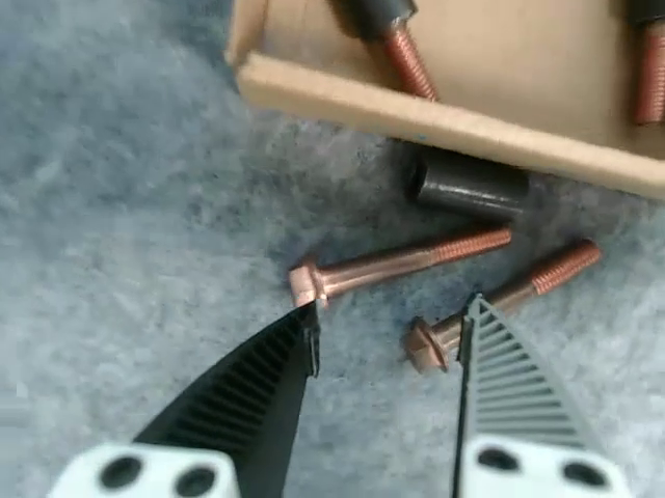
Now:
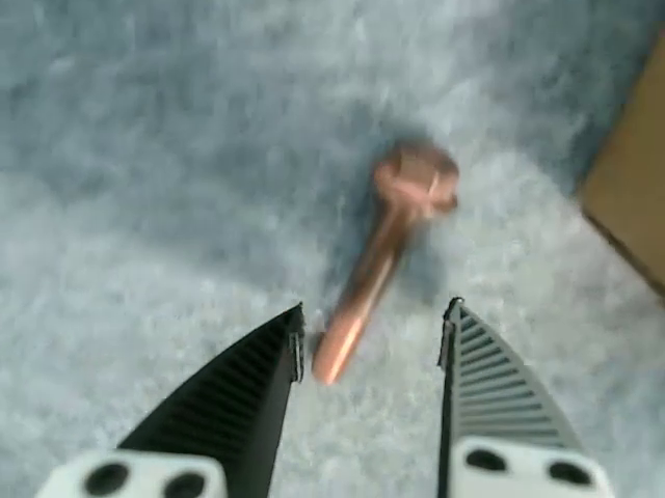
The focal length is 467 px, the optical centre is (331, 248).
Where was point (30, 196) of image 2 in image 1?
out of view
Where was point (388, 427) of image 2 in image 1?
[108, 360]
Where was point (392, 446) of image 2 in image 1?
[114, 387]
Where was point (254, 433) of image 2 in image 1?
on the gripper
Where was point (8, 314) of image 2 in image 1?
out of view
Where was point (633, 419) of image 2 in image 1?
[343, 336]
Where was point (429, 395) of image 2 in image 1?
[146, 314]
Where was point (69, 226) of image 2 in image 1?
out of view
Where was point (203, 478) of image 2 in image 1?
on the gripper
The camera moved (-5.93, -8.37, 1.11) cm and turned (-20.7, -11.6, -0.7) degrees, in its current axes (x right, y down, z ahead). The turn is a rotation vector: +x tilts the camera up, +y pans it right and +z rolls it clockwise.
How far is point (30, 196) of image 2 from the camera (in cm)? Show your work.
In image 1: out of view, so can't triangulate
Estimated depth: about 12.1 cm
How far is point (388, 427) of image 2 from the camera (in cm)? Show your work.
In image 1: (108, 360)
Lens distortion: small
Without the rotation = (108, 360) rotated by (20.7, 11.6, 0.7) degrees = (219, 185)
Parallax in y = 185 - 427 = -242 px
Pixels from centre = 185 - 248 = -63 px
Depth = (focal length * move down - pixels from centre * move ahead) / parallax = (467 * (-8.37) - (-63) * 1.11) / (-242) = (-3908.79 - (-69.93)) / (-242) = -3838.86 / (-242) = 15.9 cm
